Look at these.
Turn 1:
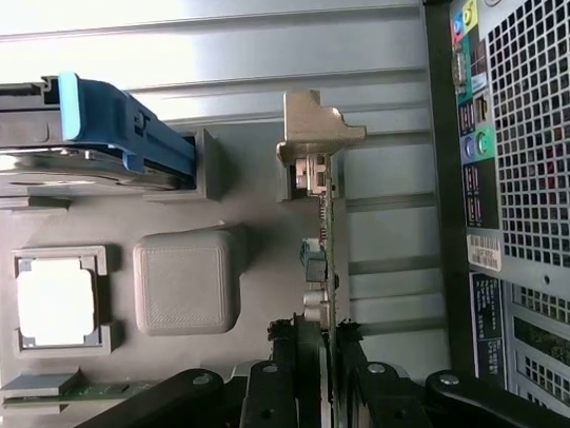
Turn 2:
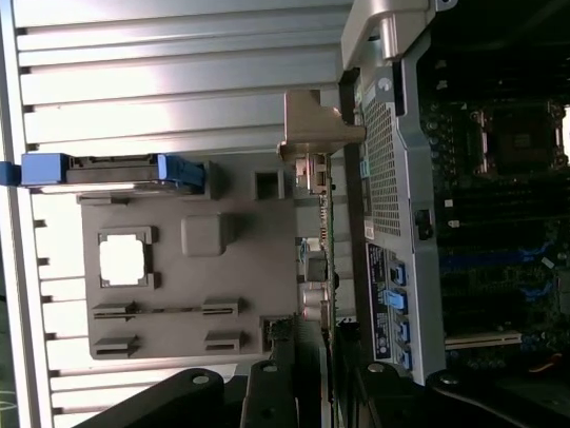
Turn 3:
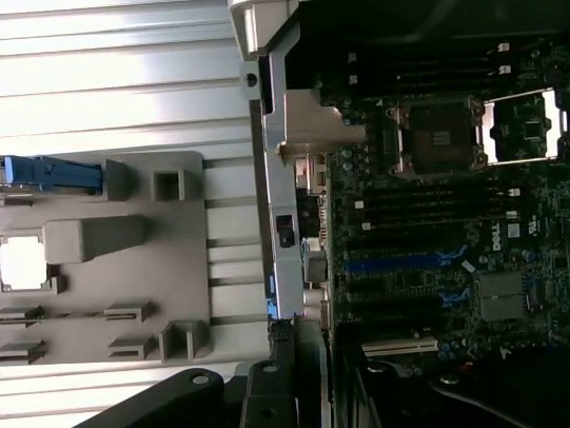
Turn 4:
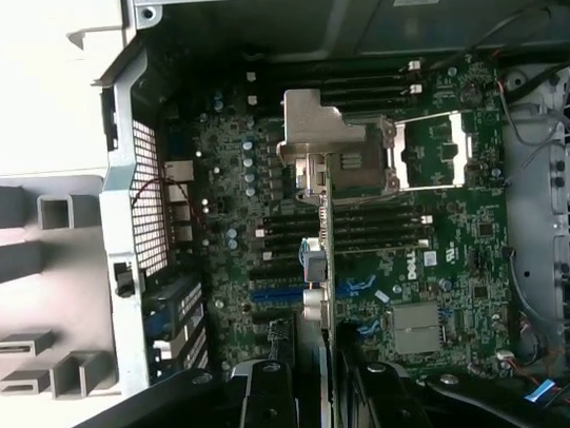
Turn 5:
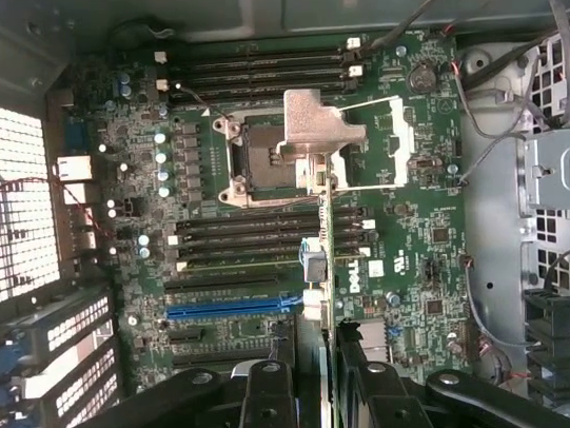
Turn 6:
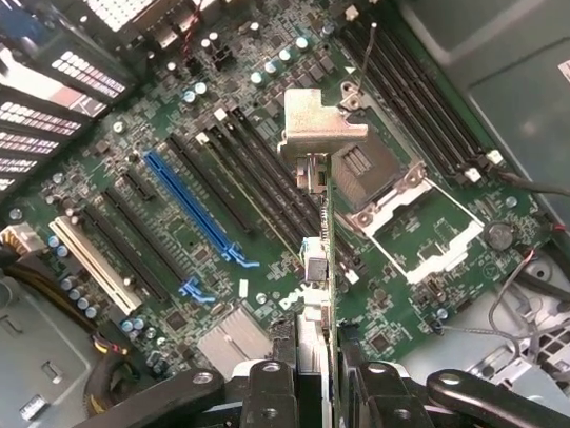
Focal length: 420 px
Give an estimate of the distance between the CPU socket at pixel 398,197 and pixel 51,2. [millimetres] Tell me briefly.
About 239 mm.
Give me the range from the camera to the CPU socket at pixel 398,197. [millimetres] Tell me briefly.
303 mm or so.
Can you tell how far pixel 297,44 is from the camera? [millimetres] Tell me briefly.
Close to 296 mm.
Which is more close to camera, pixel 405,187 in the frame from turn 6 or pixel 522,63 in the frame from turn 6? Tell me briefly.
It's pixel 522,63 in the frame from turn 6.
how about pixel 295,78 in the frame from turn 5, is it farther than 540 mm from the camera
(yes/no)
no
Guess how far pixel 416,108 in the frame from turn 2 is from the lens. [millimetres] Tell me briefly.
Maybe 281 mm.
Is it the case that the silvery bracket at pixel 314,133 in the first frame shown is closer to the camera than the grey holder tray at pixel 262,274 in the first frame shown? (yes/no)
yes
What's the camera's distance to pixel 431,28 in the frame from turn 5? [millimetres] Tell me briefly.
Roughly 317 mm.
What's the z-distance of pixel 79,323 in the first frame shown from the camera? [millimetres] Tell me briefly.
242 mm from the camera.
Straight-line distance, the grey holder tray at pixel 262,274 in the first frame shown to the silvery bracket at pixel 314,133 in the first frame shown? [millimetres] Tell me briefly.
About 146 mm apart.
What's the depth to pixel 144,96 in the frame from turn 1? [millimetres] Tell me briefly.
Roughly 263 mm.
